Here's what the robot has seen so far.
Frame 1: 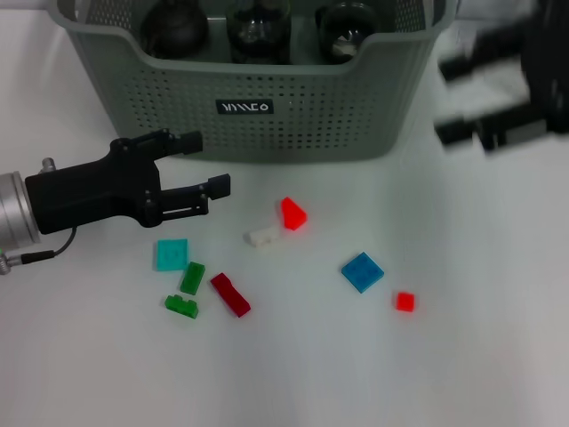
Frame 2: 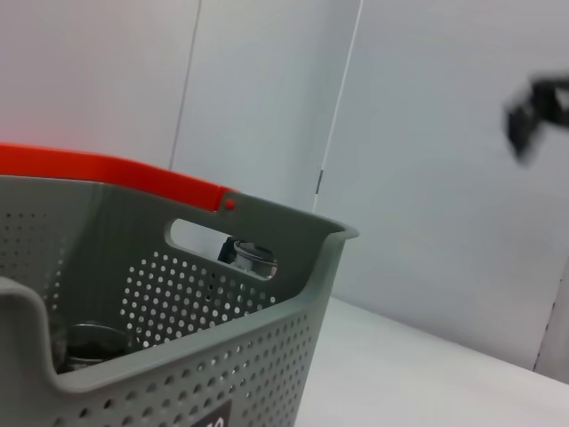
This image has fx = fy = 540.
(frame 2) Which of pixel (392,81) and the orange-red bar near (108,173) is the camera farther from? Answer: Pixel (392,81).
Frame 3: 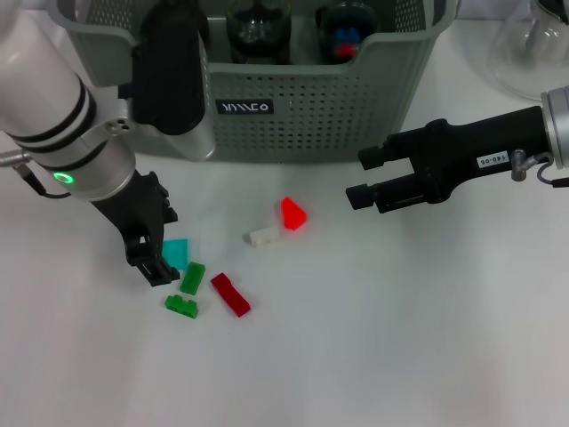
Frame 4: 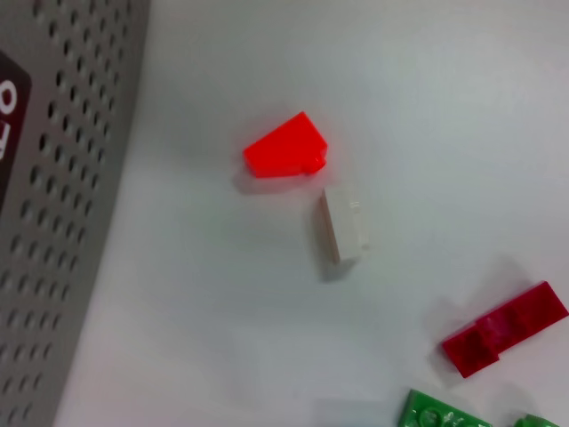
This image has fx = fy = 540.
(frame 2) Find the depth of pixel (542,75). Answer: ~798mm.
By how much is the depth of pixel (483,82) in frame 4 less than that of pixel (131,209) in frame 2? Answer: 235mm.
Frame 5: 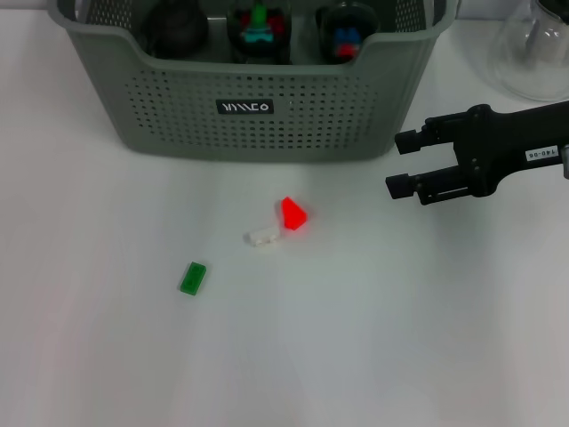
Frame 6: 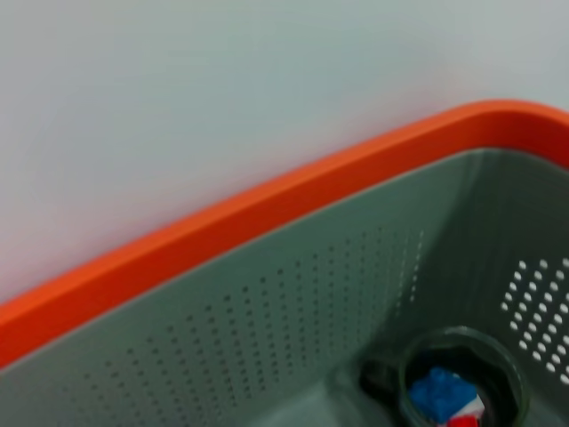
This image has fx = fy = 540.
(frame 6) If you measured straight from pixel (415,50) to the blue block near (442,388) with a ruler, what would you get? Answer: ~206mm.
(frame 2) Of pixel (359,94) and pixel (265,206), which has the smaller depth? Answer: Pixel (265,206).
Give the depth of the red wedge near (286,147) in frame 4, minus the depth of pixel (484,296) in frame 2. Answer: -615mm.
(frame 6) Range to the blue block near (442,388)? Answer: ~341mm.
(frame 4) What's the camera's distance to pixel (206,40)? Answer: ~254mm.
